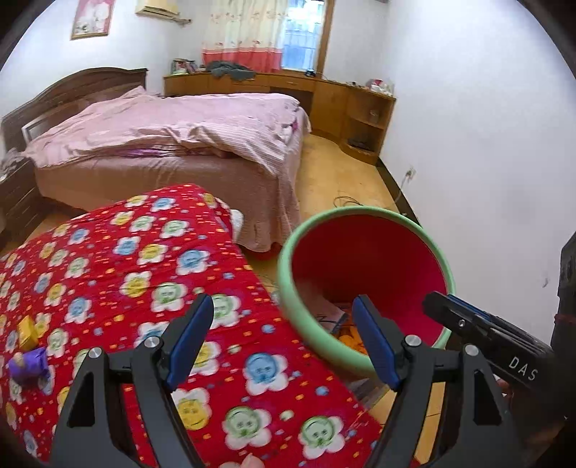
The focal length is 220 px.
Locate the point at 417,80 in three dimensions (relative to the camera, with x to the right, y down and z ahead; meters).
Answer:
(1.074, -1.283, 1.217)

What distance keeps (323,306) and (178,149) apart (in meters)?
0.732

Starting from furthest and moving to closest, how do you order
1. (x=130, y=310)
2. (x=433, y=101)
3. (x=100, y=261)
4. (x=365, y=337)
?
(x=433, y=101)
(x=100, y=261)
(x=130, y=310)
(x=365, y=337)

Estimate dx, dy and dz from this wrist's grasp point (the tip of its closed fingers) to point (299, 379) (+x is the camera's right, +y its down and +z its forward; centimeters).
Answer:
(1.2, 8.2, 2.5)

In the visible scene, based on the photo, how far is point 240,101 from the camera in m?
1.442

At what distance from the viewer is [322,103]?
2.431 metres

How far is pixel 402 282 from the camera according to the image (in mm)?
339

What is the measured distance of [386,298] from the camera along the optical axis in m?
0.376

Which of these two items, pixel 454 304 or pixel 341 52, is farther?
pixel 341 52

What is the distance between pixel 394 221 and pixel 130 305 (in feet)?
1.208

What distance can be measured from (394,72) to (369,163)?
112.9cm

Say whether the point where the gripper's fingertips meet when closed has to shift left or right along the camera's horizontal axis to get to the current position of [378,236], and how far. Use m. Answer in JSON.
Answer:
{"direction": "right", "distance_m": 0.150}

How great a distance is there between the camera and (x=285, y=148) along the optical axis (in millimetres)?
744

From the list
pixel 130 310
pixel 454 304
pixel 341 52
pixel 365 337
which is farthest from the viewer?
pixel 341 52

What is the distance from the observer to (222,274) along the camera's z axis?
0.228 m

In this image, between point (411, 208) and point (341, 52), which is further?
point (341, 52)

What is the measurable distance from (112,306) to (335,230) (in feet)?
1.024

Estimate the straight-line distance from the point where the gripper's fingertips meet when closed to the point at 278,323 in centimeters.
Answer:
7.6

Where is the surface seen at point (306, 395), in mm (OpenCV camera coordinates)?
(17, 127, 146)

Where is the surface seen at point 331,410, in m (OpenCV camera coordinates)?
(0.037, 0.139, 0.136)

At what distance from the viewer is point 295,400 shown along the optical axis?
5.60 inches

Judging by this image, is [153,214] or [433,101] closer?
[153,214]

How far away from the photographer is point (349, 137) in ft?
7.802

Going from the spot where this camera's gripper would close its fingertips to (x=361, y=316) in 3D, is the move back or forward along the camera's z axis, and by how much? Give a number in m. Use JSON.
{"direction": "back", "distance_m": 0.033}

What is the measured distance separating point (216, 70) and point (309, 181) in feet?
7.442

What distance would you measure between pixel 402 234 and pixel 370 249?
2.39 inches

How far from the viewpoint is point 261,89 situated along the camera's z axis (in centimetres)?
244.3
